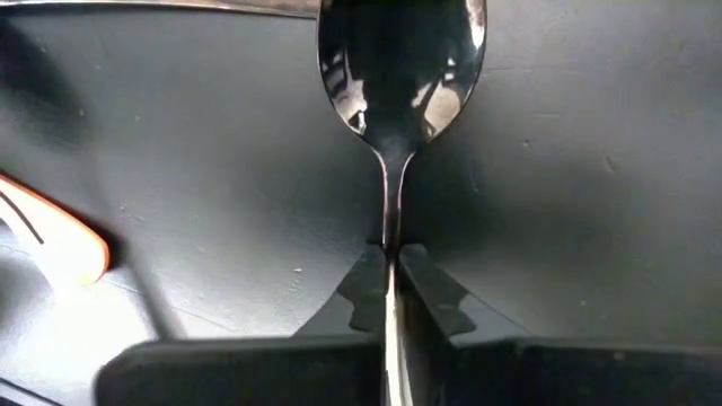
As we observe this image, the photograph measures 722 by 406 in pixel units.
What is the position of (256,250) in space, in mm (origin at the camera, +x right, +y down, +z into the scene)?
(-30, 14, 106)

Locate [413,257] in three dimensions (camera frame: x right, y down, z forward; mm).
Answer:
(14, 14, 92)

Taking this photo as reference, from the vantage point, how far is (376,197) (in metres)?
0.098

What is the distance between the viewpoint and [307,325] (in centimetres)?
6.1

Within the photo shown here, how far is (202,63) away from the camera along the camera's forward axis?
3.70 inches

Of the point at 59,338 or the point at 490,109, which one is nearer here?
the point at 490,109

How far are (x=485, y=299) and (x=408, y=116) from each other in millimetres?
55

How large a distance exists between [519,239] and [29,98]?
142 millimetres

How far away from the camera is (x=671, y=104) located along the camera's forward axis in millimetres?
83

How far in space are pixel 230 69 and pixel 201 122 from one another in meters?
0.017

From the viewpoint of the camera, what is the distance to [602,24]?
81 millimetres

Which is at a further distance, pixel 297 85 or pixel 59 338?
pixel 59 338

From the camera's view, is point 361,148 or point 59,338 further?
point 59,338

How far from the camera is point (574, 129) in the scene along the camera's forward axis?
87mm

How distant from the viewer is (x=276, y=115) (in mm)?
95

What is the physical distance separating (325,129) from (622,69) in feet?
0.232

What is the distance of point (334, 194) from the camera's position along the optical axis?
3.87 inches

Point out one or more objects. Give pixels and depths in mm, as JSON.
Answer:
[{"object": "orange handle", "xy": [56, 241], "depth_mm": 110}, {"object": "dark shiny spoon", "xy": [401, 68], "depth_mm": 83}]
